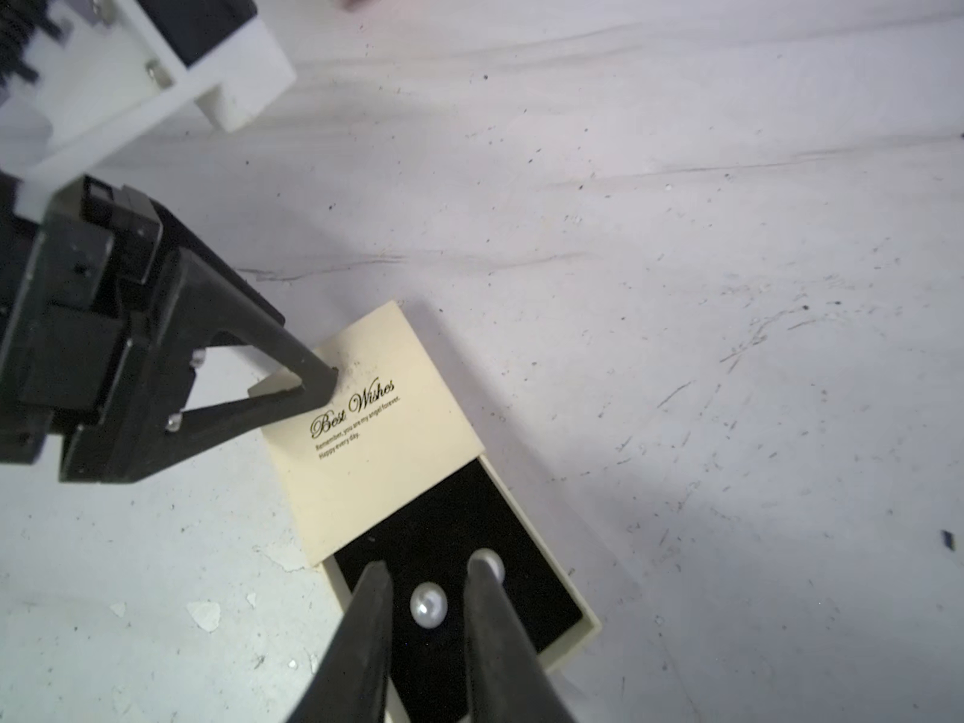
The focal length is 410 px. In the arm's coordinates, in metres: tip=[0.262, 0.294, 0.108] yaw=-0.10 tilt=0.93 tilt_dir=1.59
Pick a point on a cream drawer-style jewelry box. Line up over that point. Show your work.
Cream drawer-style jewelry box: pixel (396, 490)
Going straight down, the gripper lands at: (454, 579)
Offset right in the picture ≈ -0.021 m
Offset up in the picture ≈ 0.029 m
Picture right, in the arm's axes = (cos(yaw), sin(yaw)) = (cos(-0.10), sin(-0.10)) = (0.995, -0.100)
Picture up, in the arm's axes = (-sin(yaw), cos(yaw)) = (0.100, 0.995)
Move = offset right × picture right + offset up × picture up = -0.021 × (0.995, -0.100) + 0.029 × (0.100, 0.995) = (-0.018, 0.031) m
Target = tip + move = (0.262, 0.294) + (-0.018, 0.031) = (0.244, 0.325) m
Length of the move = √((-0.018)² + 0.031²) = 0.036 m
Lined up already (within 0.02 m)? 0.036 ≥ 0.02, so no
